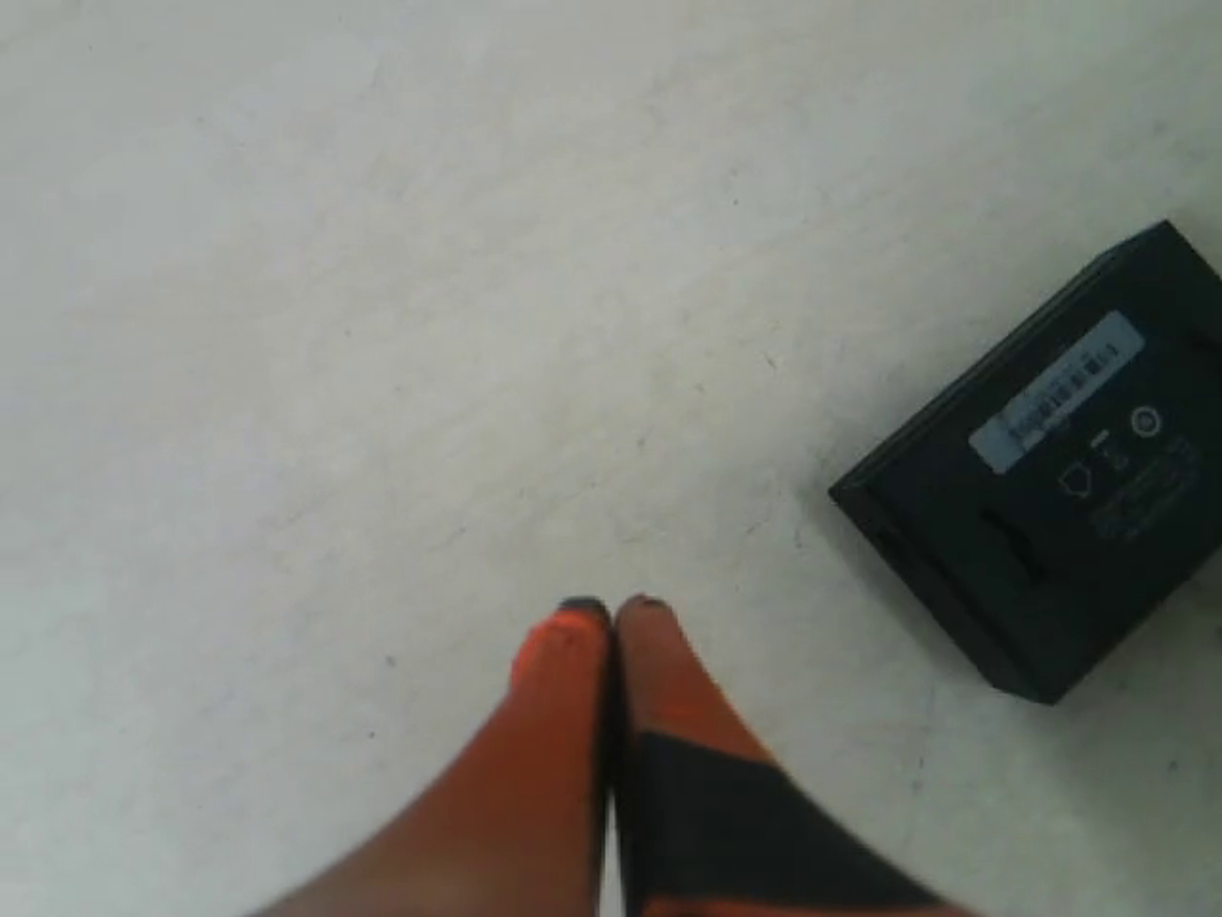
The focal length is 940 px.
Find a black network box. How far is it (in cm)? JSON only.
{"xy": [1045, 501], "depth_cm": 16.9}
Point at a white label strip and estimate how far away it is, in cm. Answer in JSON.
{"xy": [1114, 342], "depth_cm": 17.4}
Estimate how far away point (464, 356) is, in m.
0.19
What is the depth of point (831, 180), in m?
0.20
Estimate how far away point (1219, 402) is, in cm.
17.5
